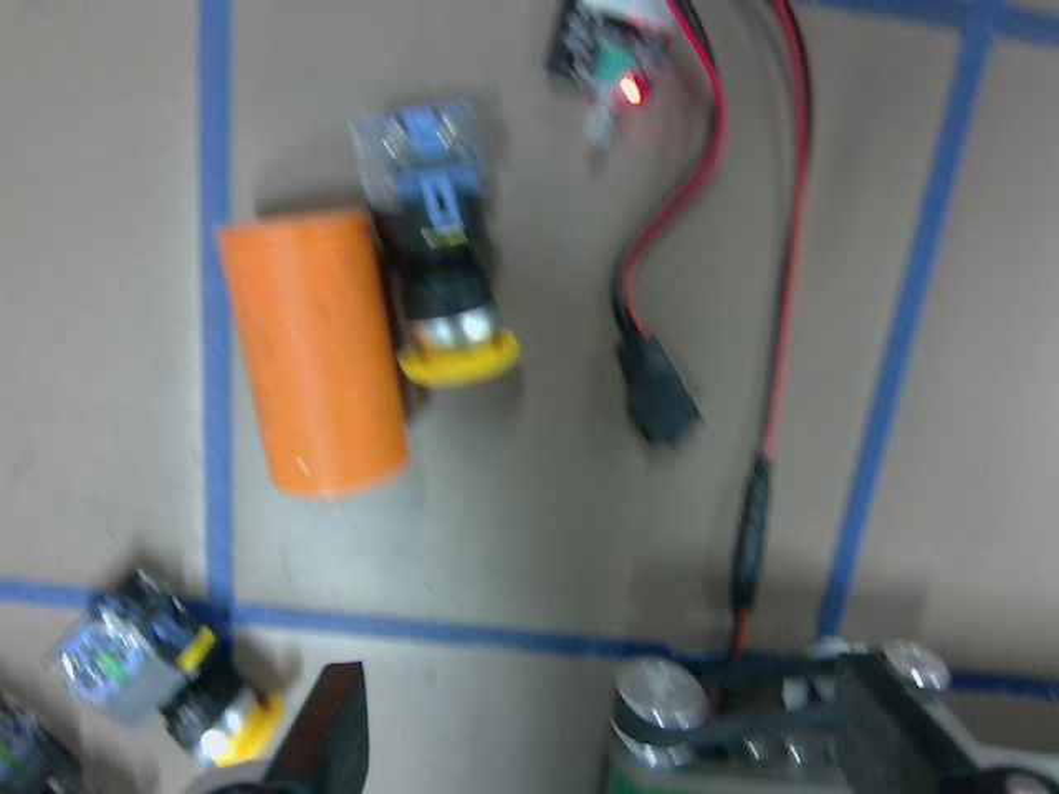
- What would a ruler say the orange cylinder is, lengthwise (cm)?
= 8.5
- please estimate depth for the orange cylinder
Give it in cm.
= 22.0
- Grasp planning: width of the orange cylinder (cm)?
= 4.5
